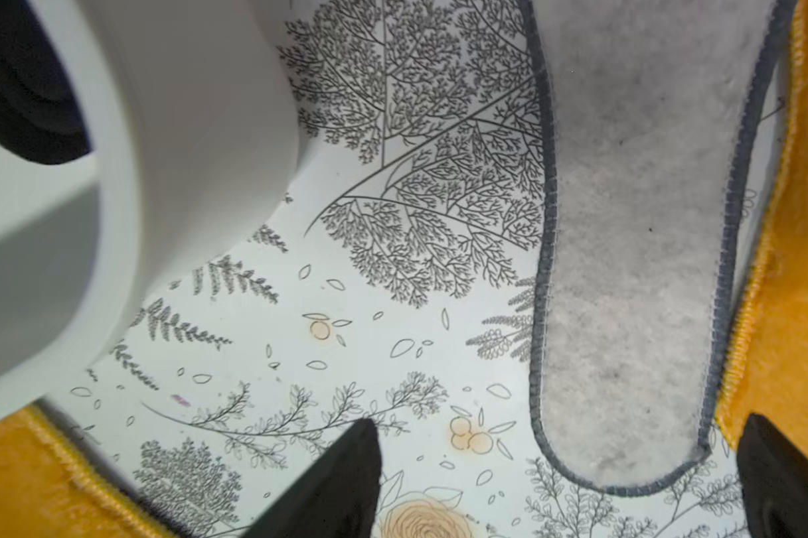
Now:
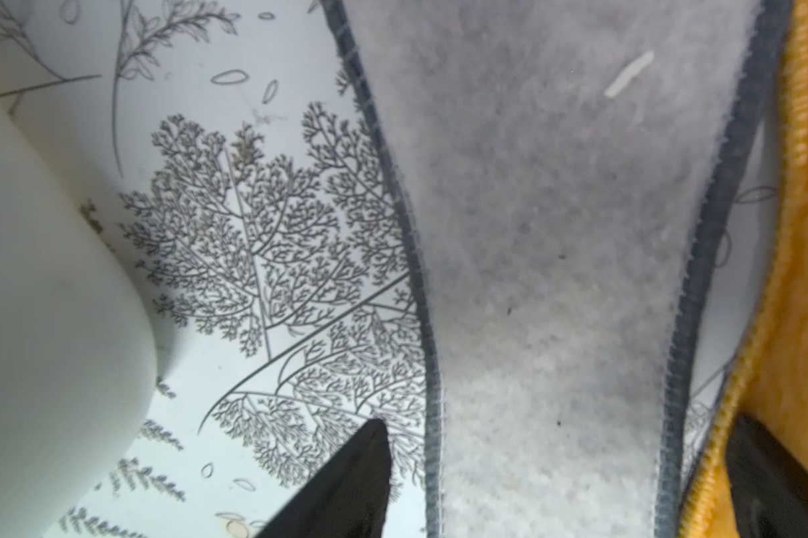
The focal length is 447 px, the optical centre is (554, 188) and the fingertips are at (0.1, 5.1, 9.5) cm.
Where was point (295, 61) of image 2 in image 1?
out of view
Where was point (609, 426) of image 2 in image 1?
[686, 232]
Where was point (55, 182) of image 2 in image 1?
[246, 2]
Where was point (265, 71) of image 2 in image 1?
out of view
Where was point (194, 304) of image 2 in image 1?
[328, 117]
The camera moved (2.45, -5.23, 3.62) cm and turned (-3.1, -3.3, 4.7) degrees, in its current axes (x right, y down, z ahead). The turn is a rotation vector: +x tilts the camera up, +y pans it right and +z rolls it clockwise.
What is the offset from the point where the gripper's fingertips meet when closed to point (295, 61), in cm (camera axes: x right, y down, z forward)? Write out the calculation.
In image 1: out of view, so can't triangulate
Estimated depth ≈ 9.2 cm
Right of the camera = (x − centre x) × depth / focal length = (295 − 554) × 9.2 / 447 = -5.3 cm
Down from the camera = (y − centre y) × depth / focal length = (61 − 188) × 9.2 / 447 = -2.6 cm
Offset = (right, down, depth) − fingertips = (-5.3, -2.6, 9.2) − (0.1, 5.1, 9.5) = (-5.4, -7.7, -0.3) cm
Would closing now pinch that exact spot? no
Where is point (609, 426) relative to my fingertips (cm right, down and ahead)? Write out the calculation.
In image 1: (686, 232)
Lens distortion: small
With the camera's turn undone = (686, 232) rotated by (3.1, 3.3, -4.7) degrees = (716, 196)
Parallax in y = 196 − 426 = -230 px
Pixels from centre = 196 − 188 = 8 px
Depth = (focal length × move down − pixels from centre × move ahead) / parallax = (447 × (-5.23) − 8 × 3.62) / (-230) = (-2337.81 − 28.96) / (-230) = -2366.77 / (-230) = 10.3 cm
Right of the camera ≈ 1.3 cm
Down from the camera ≈ 5.1 cm
Offset = (right, down, depth) − fingertips = (1.3, 5.1, 10.3) − (0.1, 5.1, 9.5) = (1.2, 0.0, 0.8) cm
Would closing now pinch that exact spot? maybe
